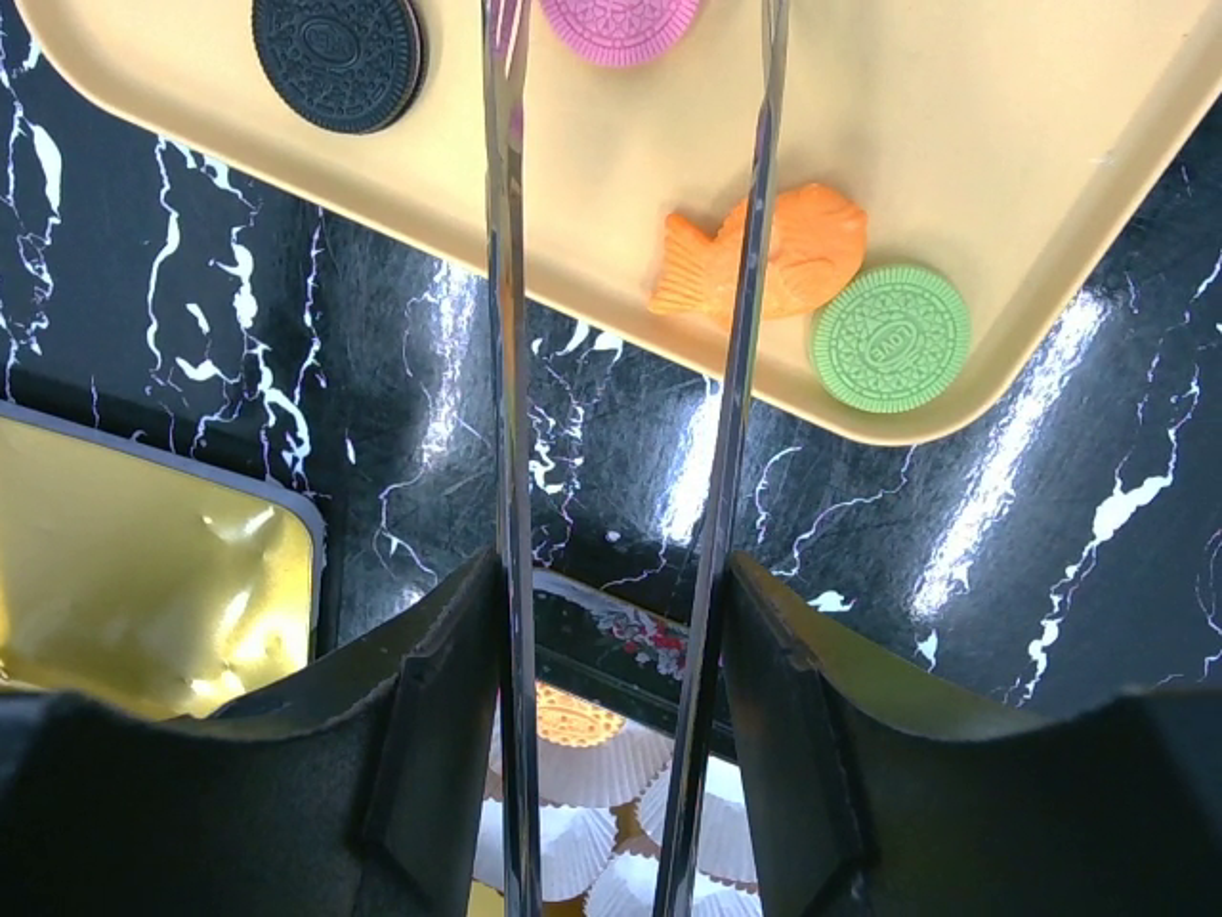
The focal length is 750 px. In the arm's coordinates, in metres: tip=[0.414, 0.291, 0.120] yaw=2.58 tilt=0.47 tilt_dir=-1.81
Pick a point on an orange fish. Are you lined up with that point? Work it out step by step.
Orange fish: at (816, 247)
Going straight down, the gripper lands at: (667, 391)
Offset right in the picture ≈ 0.042 m
Offset up in the picture ≈ 0.049 m
Picture right, in the arm's axes = (cos(yaw), sin(yaw)) = (cos(2.58), sin(2.58)) = (-0.846, 0.533)
Picture up, in the arm's axes = (-sin(yaw), cos(yaw)) = (-0.533, -0.846)
Move = offset right × picture right + offset up × picture up = 0.042 × (-0.846, 0.533) + 0.049 × (-0.533, -0.846) = (-0.062, -0.019) m
Goal = tip + move = (0.414, 0.291) + (-0.062, -0.019) = (0.352, 0.272) m
Length of the move = √((-0.062)² + (-0.019)²) = 0.065 m
Lined up (within 0.02 m)? 0.065 ≥ 0.02, so no
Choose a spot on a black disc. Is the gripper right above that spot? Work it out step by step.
Black disc: at (340, 58)
Going straight down, the gripper lands at: (667, 391)
Offset right in the picture ≈ -0.090 m
Offset up in the picture ≈ 0.098 m
Picture right, in the arm's axes = (cos(yaw), sin(yaw)) = (cos(2.58), sin(2.58)) = (-0.846, 0.533)
Picture up, in the arm's axes = (-sin(yaw), cos(yaw)) = (-0.533, -0.846)
Move = offset right × picture right + offset up × picture up = -0.090 × (-0.846, 0.533) + 0.098 × (-0.533, -0.846) = (0.024, -0.131) m
Goal = tip + move = (0.414, 0.291) + (0.024, -0.131) = (0.438, 0.160) m
Length of the move = √(0.024² + (-0.131)²) = 0.133 m
Lined up (within 0.02 m)? 0.133 ≥ 0.02, so no
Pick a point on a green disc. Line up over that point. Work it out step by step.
Green disc: at (888, 344)
Going straight down, the gripper lands at: (667, 391)
Offset right in the picture ≈ 0.066 m
Offset up in the picture ≈ 0.020 m
Picture right, in the arm's axes = (cos(yaw), sin(yaw)) = (cos(2.58), sin(2.58)) = (-0.846, 0.533)
Picture up, in the arm's axes = (-sin(yaw), cos(yaw)) = (-0.533, -0.846)
Move = offset right × picture right + offset up × picture up = 0.066 × (-0.846, 0.533) + 0.020 × (-0.533, -0.846) = (-0.066, 0.018) m
Goal = tip + move = (0.414, 0.291) + (-0.066, 0.018) = (0.348, 0.309) m
Length of the move = √((-0.066)² + 0.018²) = 0.068 m
Lined up already (within 0.02 m)? 0.068 ≥ 0.02, so no
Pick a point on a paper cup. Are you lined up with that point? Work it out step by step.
Paper cup: at (722, 854)
Going straight down, the gripper lands at: (667, 391)
Offset right in the picture ≈ 0.027 m
Offset up in the picture ≈ -0.192 m
Picture right, in the arm's axes = (cos(yaw), sin(yaw)) = (cos(2.58), sin(2.58)) = (-0.846, 0.533)
Picture up, in the arm's axes = (-sin(yaw), cos(yaw)) = (-0.533, -0.846)
Move = offset right × picture right + offset up × picture up = 0.027 × (-0.846, 0.533) + (-0.192) × (-0.533, -0.846) = (0.079, 0.177) m
Goal = tip + move = (0.414, 0.291) + (0.079, 0.177) = (0.493, 0.468) m
Length of the move = √(0.079² + 0.177²) = 0.194 m
Lined up (within 0.02 m)? 0.194 ≥ 0.02, so no
